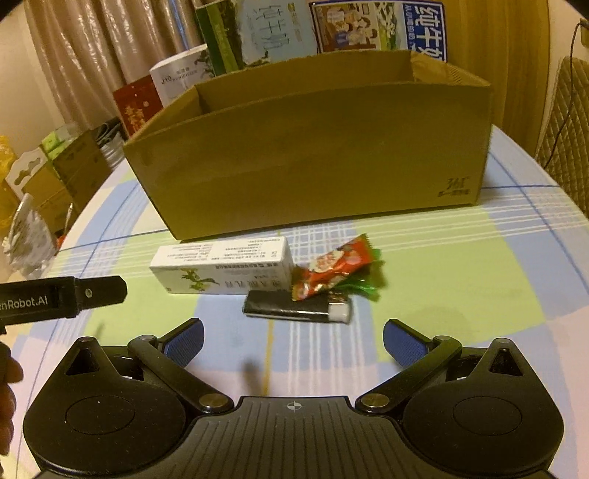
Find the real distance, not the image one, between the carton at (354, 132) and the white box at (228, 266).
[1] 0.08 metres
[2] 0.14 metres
2
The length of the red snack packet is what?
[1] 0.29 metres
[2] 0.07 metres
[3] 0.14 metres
2
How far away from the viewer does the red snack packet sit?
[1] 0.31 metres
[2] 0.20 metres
2
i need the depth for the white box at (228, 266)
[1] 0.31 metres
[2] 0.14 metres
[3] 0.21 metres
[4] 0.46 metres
3
